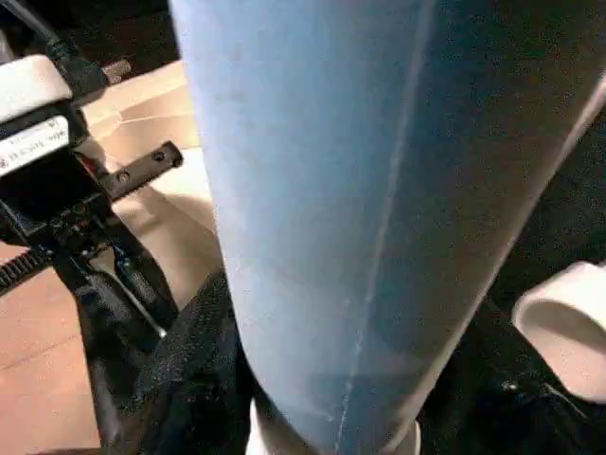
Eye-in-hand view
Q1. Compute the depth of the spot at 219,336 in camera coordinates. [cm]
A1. 7.7 centimeters

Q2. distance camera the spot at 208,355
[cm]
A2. 7.4 centimeters

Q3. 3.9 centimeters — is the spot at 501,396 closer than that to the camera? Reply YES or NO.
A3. NO

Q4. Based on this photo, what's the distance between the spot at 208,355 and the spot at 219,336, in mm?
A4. 5 millimeters

